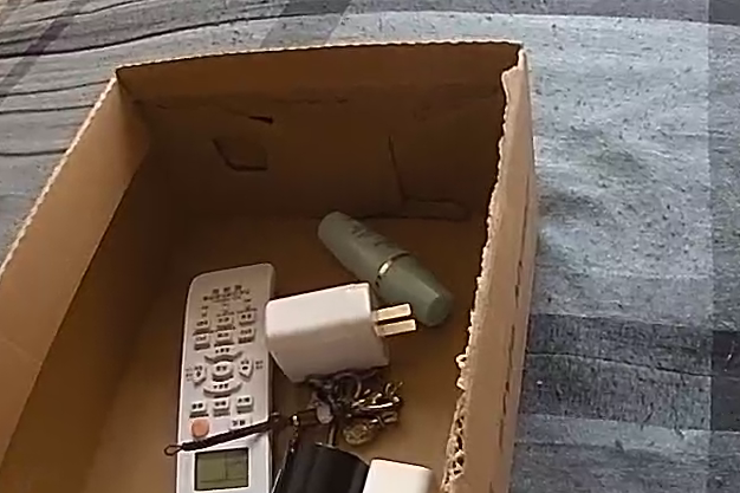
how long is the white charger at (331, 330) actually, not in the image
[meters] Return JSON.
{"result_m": 0.068}
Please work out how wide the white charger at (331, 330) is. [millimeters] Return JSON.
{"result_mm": 40}
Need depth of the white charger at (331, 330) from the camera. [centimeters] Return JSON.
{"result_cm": 31.7}
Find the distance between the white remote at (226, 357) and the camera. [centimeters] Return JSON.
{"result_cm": 33.7}
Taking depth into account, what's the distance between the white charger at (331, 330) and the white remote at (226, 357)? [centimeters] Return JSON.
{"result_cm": 6.1}
